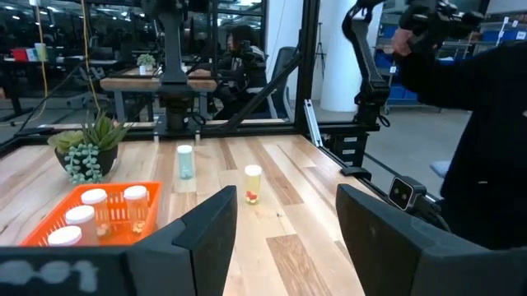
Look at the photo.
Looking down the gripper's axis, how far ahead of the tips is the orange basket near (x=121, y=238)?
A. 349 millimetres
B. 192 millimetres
B
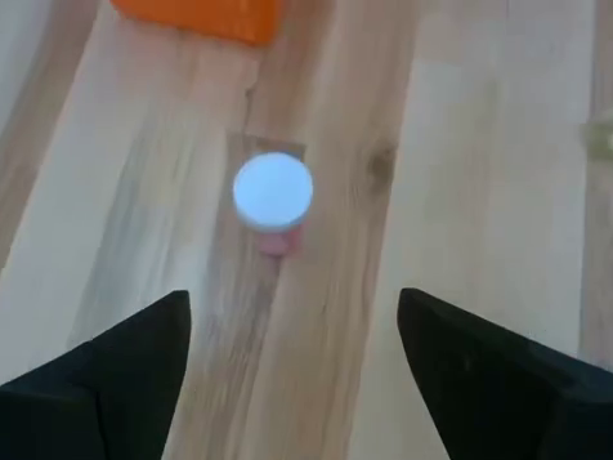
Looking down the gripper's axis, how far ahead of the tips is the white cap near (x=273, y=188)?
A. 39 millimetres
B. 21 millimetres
A
